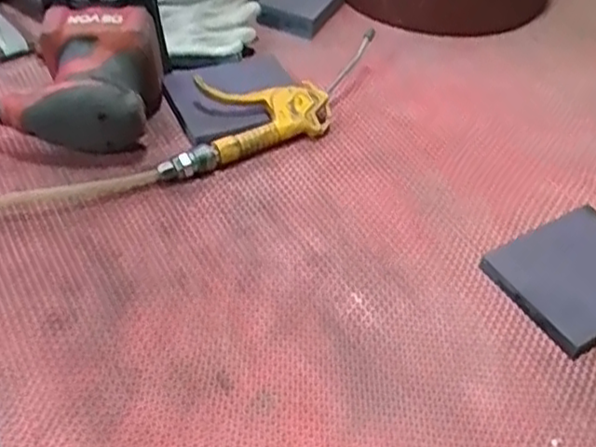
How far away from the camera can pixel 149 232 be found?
580mm

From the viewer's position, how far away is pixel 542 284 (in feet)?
1.71

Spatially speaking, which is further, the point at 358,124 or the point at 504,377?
the point at 358,124

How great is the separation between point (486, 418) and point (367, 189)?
23.7 centimetres

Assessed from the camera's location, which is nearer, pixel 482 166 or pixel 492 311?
pixel 492 311

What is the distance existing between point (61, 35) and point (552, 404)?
518 mm

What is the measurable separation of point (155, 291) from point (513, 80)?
45.2 centimetres

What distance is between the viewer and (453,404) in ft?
1.58

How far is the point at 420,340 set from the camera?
0.52 meters

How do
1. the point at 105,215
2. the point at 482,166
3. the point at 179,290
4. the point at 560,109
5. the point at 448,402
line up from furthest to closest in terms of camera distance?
the point at 560,109 → the point at 482,166 → the point at 105,215 → the point at 179,290 → the point at 448,402

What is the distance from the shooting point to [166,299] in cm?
53.1

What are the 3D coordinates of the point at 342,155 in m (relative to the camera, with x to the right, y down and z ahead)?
(0.041, -0.064, 0.662)

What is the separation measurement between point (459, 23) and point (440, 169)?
0.728 ft

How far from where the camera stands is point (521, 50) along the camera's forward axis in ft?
2.66

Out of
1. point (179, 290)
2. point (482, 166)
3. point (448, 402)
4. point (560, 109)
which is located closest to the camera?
point (448, 402)

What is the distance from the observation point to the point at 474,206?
0.63 metres

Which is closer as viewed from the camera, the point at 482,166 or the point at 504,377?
the point at 504,377

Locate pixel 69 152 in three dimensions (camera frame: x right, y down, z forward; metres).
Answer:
(-0.227, -0.071, 0.702)

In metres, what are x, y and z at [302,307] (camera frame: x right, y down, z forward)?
(0.003, 0.063, 0.533)

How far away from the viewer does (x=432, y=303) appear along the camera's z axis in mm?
542

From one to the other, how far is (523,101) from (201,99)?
329mm

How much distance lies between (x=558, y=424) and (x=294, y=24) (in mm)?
526

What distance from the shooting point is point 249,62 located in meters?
0.78
